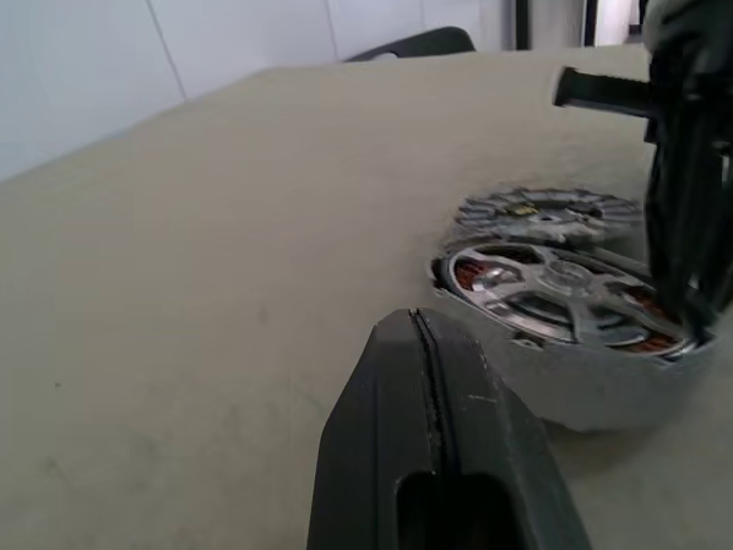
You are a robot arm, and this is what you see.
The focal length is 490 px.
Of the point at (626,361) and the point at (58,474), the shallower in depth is the point at (626,361).
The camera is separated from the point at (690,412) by 14 centimeters.
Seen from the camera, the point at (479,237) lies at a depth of 21 centimeters.
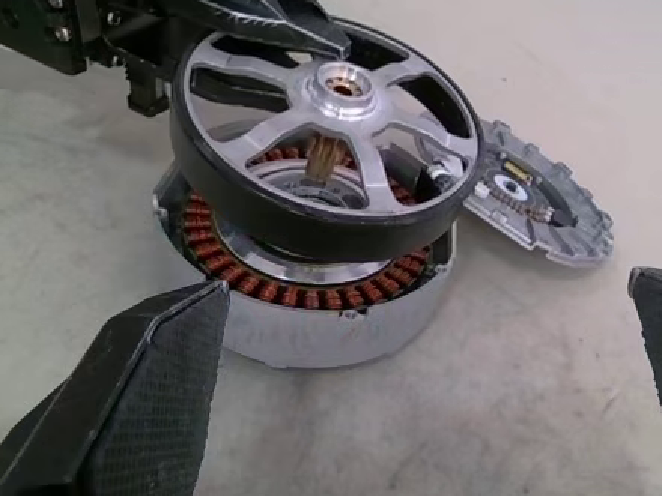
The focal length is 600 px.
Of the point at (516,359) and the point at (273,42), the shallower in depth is the point at (273,42).
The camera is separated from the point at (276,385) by 16 centimeters.
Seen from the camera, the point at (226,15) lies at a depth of 14 centimeters.
